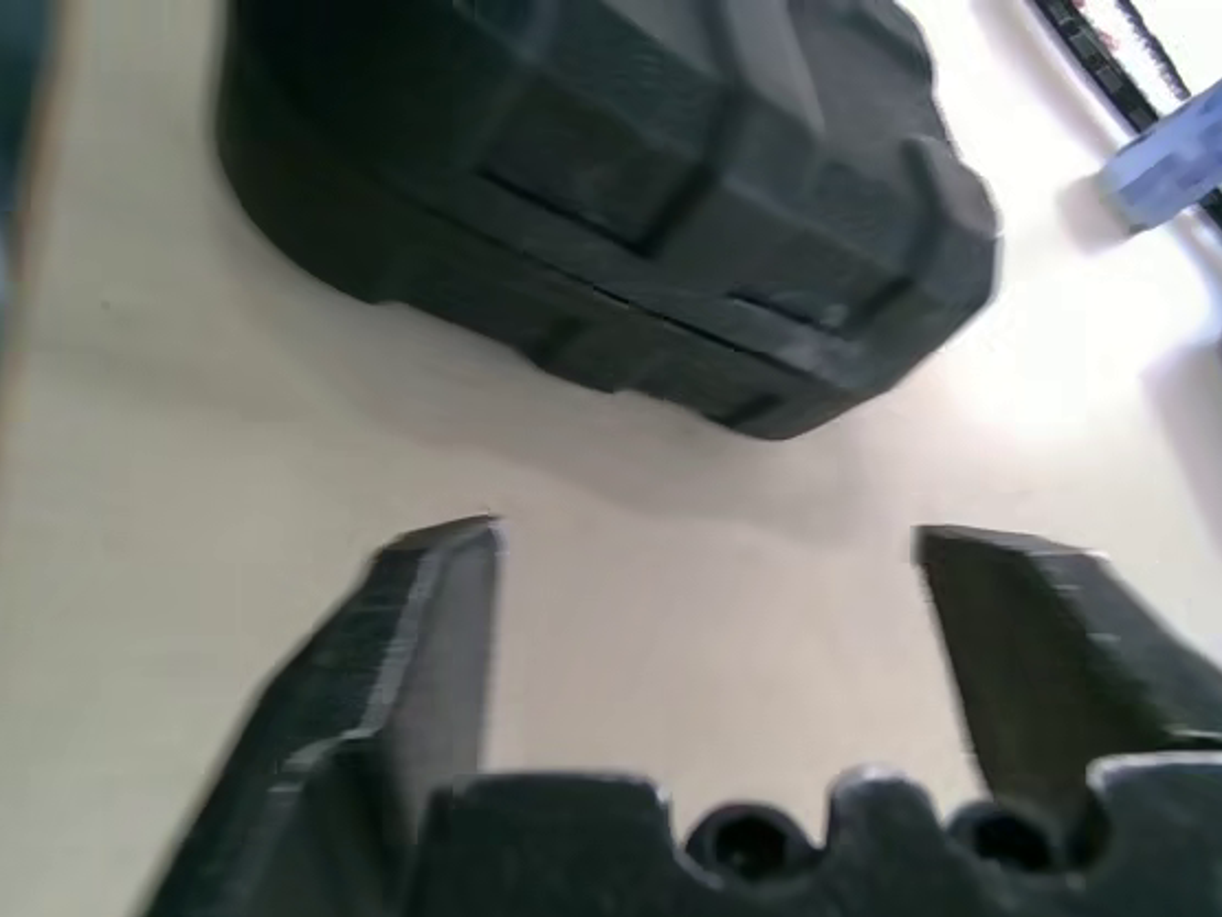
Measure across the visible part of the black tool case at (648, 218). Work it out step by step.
True size ≈ 13.8 cm
Opposite edges: (253, 218), (994, 218)
Size in the image = 994 − 253 = 741 px
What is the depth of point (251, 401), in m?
0.126
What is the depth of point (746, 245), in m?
0.144
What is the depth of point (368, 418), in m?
0.137
